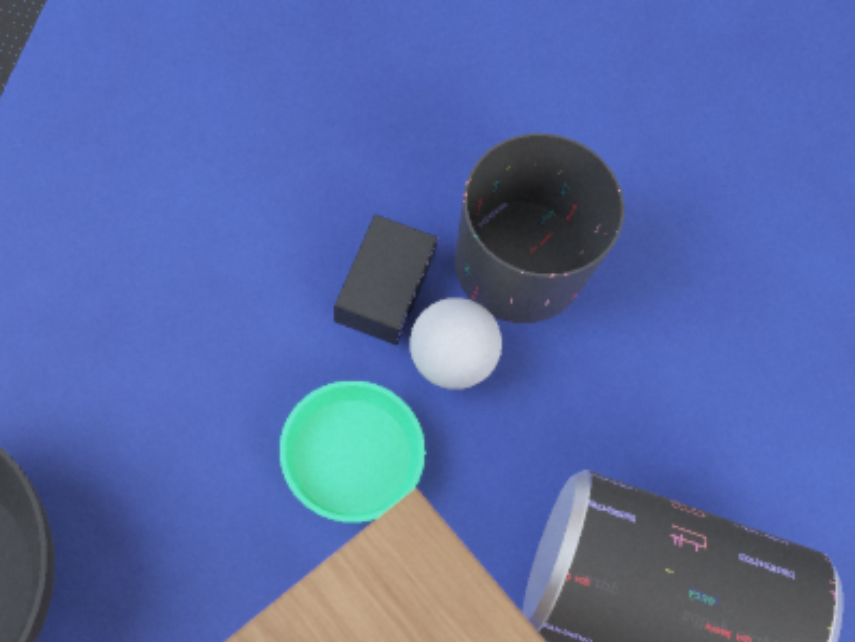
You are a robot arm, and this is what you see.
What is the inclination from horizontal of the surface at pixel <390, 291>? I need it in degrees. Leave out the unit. 0
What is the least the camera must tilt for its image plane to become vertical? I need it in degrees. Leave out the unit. 68
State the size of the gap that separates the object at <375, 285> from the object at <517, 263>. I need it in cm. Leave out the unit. 1
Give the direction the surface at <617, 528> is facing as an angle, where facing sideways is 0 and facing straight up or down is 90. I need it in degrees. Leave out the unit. 76
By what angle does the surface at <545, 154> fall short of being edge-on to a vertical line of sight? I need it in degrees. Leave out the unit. 2
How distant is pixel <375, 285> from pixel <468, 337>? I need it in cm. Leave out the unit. 6
